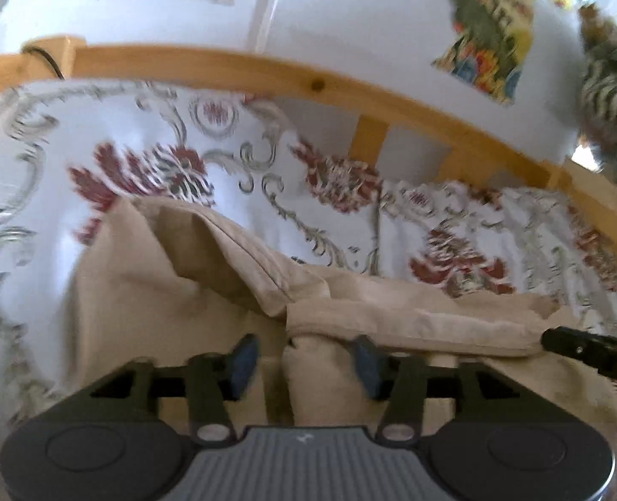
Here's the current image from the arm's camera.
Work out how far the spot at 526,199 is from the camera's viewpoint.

~51.1 centimeters

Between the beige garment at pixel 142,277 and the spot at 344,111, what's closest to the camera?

The beige garment at pixel 142,277

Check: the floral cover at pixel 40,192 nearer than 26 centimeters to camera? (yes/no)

Yes

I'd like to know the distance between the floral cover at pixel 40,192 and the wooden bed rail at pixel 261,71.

~35.3 centimeters

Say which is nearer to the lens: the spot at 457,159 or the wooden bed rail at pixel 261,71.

The wooden bed rail at pixel 261,71

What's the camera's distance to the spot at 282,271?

~19.2 centimeters

